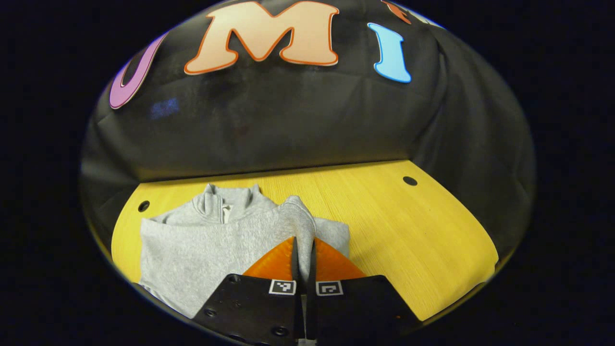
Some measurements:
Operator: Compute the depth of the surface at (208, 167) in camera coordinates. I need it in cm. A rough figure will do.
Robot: It's about 35 cm away.
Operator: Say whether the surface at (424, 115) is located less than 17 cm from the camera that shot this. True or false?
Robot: False
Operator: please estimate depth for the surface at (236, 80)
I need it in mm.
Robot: 251 mm from the camera.
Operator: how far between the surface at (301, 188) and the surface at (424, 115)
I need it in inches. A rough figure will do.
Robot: It's about 21 in.
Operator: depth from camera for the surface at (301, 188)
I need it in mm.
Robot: 364 mm from the camera.
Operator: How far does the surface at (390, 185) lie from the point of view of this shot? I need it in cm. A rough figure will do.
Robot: I'd say 38 cm.
